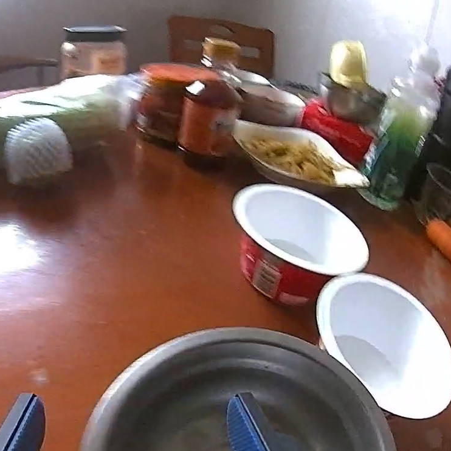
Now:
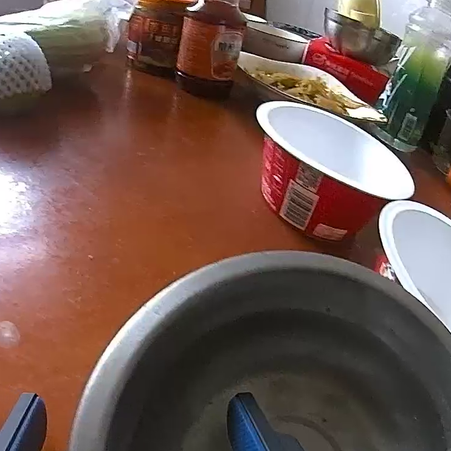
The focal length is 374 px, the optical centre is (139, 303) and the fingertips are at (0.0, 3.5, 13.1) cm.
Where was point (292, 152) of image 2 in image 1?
[259, 241]
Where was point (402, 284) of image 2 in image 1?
[332, 354]
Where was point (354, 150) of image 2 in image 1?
[321, 227]
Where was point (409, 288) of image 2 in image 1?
[338, 357]
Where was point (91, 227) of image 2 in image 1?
[103, 297]
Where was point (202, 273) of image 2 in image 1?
[187, 338]
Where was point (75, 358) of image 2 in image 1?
[85, 397]
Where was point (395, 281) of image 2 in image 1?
[322, 348]
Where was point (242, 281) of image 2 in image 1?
[215, 345]
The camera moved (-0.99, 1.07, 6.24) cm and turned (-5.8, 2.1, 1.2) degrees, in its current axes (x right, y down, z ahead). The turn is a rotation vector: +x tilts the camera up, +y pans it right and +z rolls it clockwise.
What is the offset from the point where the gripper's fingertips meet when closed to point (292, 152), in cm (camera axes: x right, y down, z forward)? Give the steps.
Match in image 1: (259, 241)
Lens distortion: too large to triangulate
Depth: about 17.0 cm
Right of the camera: about 7.9 cm
Down from the camera: about -7.8 cm
From the fingertips = (right, down, depth) - fingertips = (7.9, -7.8, 17.0) - (0.0, 3.5, 13.1) = (7.9, -11.3, 3.9) cm
Between the fingers? no
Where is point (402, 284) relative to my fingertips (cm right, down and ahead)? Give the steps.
Match in image 1: (332, 354)
Lens distortion: too large to triangulate
Depth: about 11.9 cm
Right of the camera: about 10.2 cm
Down from the camera: about -0.7 cm
From the fingertips = (right, down, depth) - fingertips = (10.2, -0.7, 11.9) - (0.0, 3.5, 13.1) = (10.2, -4.2, -1.2) cm
Between the fingers? no
